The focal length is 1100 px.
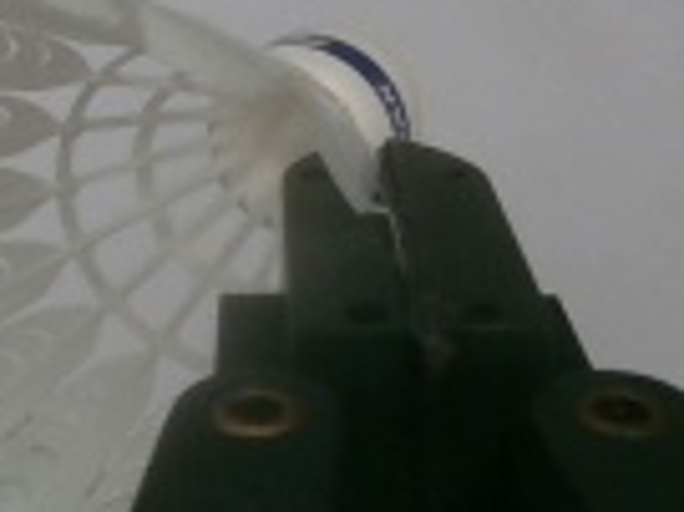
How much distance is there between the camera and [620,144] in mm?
463

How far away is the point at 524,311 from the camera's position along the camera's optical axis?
86mm

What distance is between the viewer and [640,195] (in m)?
0.459

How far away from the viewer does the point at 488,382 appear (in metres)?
0.082

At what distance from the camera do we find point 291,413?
74 millimetres

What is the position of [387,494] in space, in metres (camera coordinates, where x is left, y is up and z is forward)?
(-0.003, -0.018, 0.085)

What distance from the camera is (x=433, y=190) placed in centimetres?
12.0

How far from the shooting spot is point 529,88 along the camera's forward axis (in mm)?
456

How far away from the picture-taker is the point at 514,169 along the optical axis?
0.443 meters

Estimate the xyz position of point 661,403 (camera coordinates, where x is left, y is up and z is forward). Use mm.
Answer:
(-21, -10, 76)

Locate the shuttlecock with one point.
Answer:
(174, 134)
